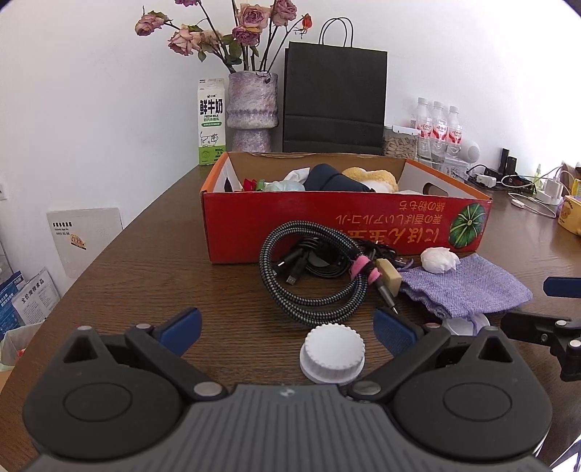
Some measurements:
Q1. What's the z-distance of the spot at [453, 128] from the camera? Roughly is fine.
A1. 679 mm

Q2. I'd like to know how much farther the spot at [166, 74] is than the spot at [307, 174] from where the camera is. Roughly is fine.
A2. 267 mm

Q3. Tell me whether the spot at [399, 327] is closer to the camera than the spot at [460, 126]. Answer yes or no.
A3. yes

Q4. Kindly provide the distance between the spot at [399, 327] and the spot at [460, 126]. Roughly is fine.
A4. 860 mm

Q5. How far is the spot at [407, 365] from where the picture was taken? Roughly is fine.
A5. 68 mm

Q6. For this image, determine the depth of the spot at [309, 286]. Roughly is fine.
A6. 228 mm

